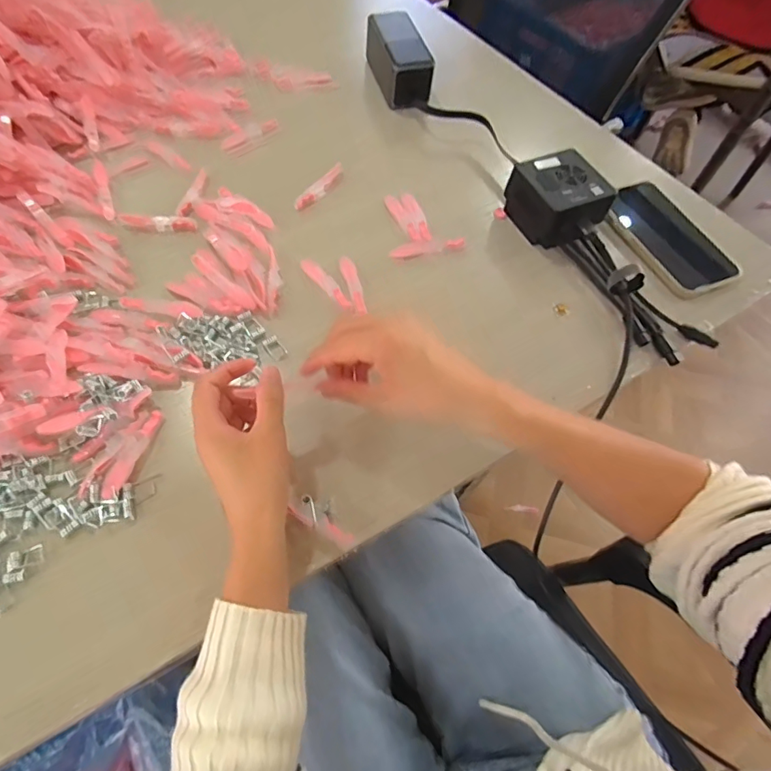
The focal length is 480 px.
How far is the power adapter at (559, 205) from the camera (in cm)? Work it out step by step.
Edge pixels: (514, 164), (582, 233)
Actual size ~ 9.8 cm
Size in pixels = sqrt((582 - 514)**2 + (233 - 164)**2) = 97 px
Depth = focal length * actual size / size in pixels = 480 * 9.8 / 97 = 48.5 cm
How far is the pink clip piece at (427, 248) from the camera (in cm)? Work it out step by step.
Edge pixels: (390, 254), (464, 240)
Actual size ~ 7.8 cm
Size in pixels = sqrt((464 - 390)**2 + (254 - 240)**2) = 75 px
Depth = focal length * actual size / size in pixels = 480 * 7.8 / 75 = 49.9 cm
